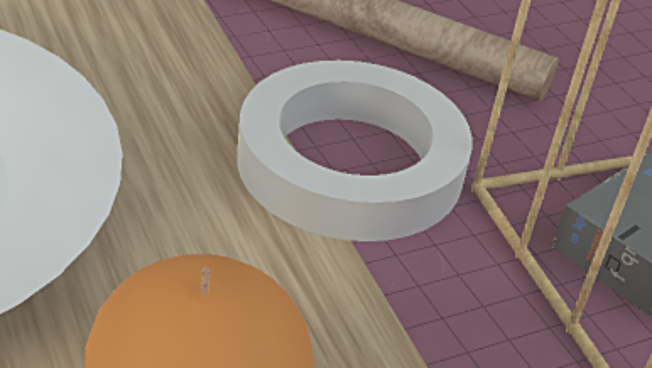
| est. distance pixel column 134, row 358 to pixel column 146, row 282 (m) | 0.030 |
| more remote of pixel column 524, row 336 and pixel column 343, row 120 | pixel column 343, row 120 |
| estimated 3D distance, pixel column 360, row 247 to pixel column 343, row 120 (m) | 0.098 |
| 3D distance between pixel column 90, row 346 and pixel column 27, row 80 (m) | 0.218 |
